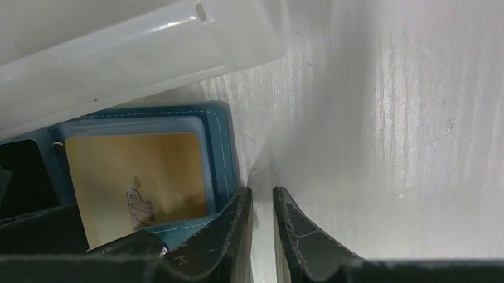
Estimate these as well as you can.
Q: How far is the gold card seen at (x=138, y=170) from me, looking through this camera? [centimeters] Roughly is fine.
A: Looks like 15 cm.
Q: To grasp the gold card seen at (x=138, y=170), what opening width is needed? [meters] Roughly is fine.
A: 0.05 m or so.
